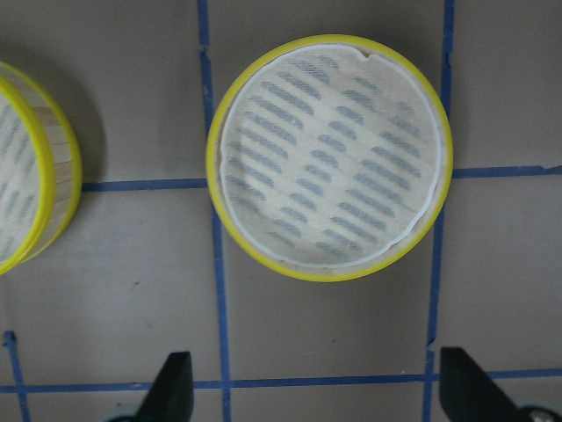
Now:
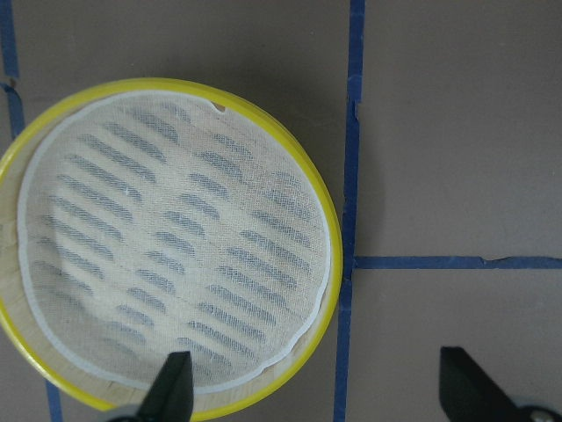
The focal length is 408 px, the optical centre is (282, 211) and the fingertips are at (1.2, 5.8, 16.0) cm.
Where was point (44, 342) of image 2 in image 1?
[238, 230]
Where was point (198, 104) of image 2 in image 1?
[345, 55]
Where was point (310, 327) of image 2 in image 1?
[425, 212]
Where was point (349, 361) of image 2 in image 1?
[443, 251]
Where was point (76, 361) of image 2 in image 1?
[258, 245]
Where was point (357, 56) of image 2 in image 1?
[450, 18]
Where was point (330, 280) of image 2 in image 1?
[442, 175]
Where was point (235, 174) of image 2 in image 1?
[369, 105]
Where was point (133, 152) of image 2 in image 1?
[298, 92]
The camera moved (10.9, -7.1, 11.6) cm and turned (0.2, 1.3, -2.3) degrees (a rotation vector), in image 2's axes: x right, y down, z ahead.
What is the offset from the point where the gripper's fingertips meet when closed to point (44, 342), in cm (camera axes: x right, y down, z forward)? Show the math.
Same point in image 1: (238, 230)
Lens distortion: small
Without the rotation = (238, 230) rotated by (-0.2, -1.3, 2.3) degrees = (228, 230)
Parallax in x = 228 - 44 = 184 px
Pixels from centre = 228 - 282 = -54 px
Depth = (focal length * move right - pixels from centre * move ahead) / parallax = (408 * 10.9 - (-54) * 11.6) / 184 = (4447.2 - (-626.4)) / 184 = 5073.6 / 184 = 27.6 cm
Right of the camera = (x - centre x) * depth / focal length = (44 - 282) * 27.6 / 408 = -16.1 cm
Down from the camera = (y - centre y) * depth / focal length = (342 - 211) * 27.6 / 408 = 8.9 cm
Offset = (right, down, depth) - fingertips = (-16.1, 8.9, 27.6) - (1.2, 5.8, 16.0) = (-17.3, 3.1, 11.6) cm
Between the fingers? no
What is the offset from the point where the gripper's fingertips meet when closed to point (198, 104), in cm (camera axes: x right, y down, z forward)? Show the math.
Same point in image 1: (345, 55)
Lens distortion: small
Without the rotation = (345, 55) rotated by (-0.2, -1.3, 2.3) degrees = (342, 60)
Parallax in x = 342 - 198 = 144 px
Pixels from centre = 342 - 282 = 60 px
Depth = (focal length * move right - pixels from centre * move ahead) / parallax = (408 * 10.9 - 60 * 11.6) / 144 = (4447.2 - 696) / 144 = 3751.2 / 144 = 26.0 cm
Right of the camera = (x - centre x) * depth / focal length = (198 - 282) * 26.0 / 408 = -5.4 cm
Down from the camera = (y - centre y) * depth / focal length = (104 - 211) * 26.0 / 408 = -6.8 cm
Offset = (right, down, depth) - fingertips = (-5.4, -6.8, 26.0) - (1.2, 5.8, 16.0) = (-6.6, -12.6, 10.0) cm
Between the fingers? no
